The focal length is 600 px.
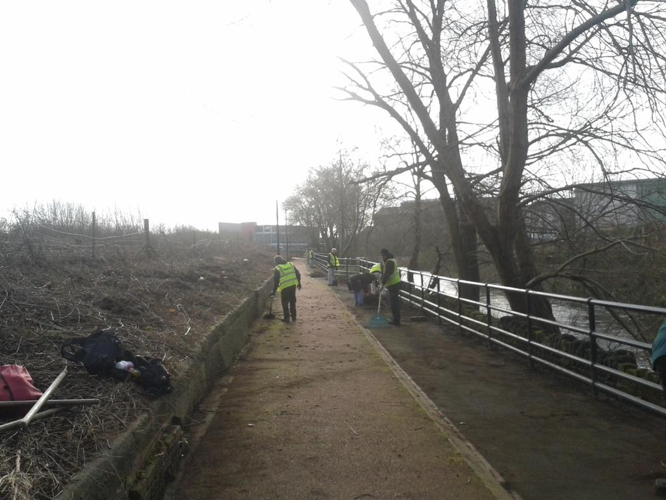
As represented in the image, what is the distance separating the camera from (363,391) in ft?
24.2

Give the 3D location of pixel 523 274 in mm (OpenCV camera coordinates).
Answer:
(4220, 541, 13258)

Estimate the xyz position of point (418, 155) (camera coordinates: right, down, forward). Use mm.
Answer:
(2388, -2624, 16688)

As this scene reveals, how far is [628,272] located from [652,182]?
2.09 meters

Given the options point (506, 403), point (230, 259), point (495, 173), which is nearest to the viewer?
point (506, 403)

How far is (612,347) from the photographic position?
1058cm

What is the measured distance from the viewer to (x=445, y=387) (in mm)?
7602

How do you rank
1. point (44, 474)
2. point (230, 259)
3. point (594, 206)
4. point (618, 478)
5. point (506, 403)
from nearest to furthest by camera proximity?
point (44, 474) < point (618, 478) < point (506, 403) < point (594, 206) < point (230, 259)

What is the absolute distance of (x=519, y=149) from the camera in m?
11.4

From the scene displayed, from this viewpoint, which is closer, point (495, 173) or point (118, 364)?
point (118, 364)

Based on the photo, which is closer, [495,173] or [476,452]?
[476,452]

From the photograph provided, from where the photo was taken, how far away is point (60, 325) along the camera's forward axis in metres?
6.35

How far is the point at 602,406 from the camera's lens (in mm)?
6434

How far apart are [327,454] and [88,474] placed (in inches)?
85.3

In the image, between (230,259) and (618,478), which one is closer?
(618,478)

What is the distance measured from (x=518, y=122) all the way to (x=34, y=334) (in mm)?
8951

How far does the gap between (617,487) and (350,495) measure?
1.96 metres

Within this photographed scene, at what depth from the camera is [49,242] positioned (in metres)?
11.3

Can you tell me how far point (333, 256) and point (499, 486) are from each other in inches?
934

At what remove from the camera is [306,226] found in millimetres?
79312

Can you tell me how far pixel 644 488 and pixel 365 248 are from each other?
2292 centimetres

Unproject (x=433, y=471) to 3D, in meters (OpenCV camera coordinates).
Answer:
(0.80, 1.76, 4.77)

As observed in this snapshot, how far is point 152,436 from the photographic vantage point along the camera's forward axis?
4.74 meters
